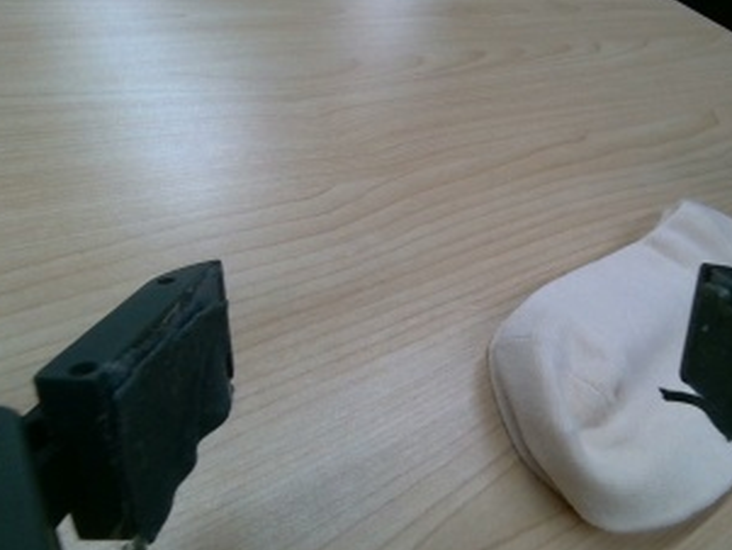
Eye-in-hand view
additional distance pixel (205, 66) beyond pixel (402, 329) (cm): 9
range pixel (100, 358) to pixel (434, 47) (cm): 31
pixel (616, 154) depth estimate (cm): 28
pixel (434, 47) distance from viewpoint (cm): 32
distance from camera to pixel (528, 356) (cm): 15
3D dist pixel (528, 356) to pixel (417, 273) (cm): 5
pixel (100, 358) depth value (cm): 7
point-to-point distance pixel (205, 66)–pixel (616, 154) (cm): 21
